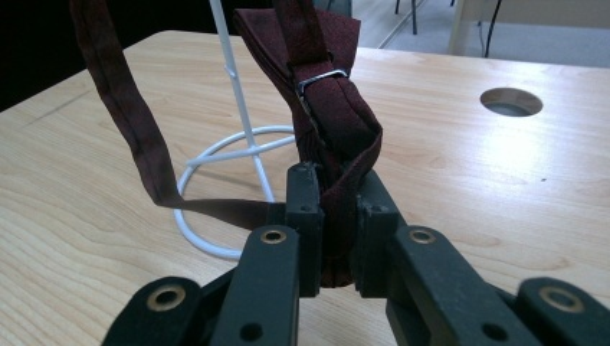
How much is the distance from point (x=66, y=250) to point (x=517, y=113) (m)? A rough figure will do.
Around 0.37 m.
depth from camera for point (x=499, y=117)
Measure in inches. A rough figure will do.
Roughly 10 in from the viewpoint.
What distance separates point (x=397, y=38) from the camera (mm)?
Its depth is about 2082 mm.
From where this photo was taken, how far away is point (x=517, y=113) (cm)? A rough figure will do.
Estimated at 27 cm.
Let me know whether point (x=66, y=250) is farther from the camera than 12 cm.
yes
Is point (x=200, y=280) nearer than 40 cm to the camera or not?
yes
